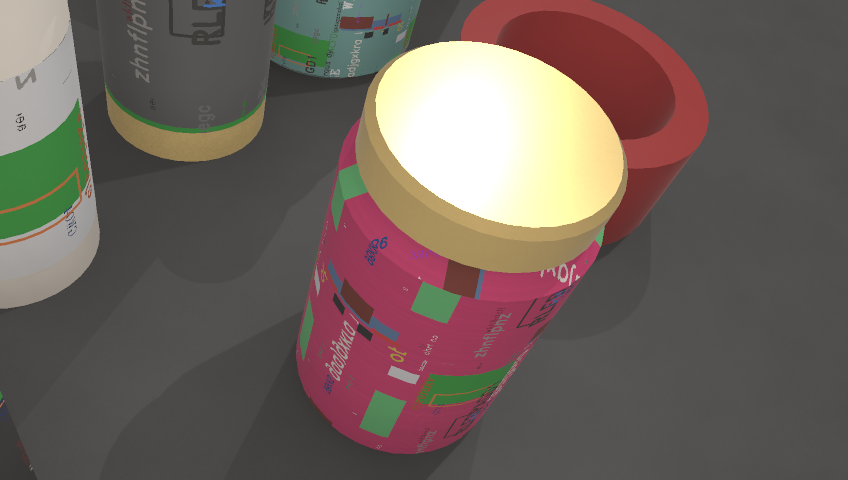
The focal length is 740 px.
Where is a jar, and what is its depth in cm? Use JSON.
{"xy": [451, 239], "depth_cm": 14.9}
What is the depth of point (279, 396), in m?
0.231
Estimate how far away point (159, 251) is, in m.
0.252
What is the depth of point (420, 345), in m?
0.175
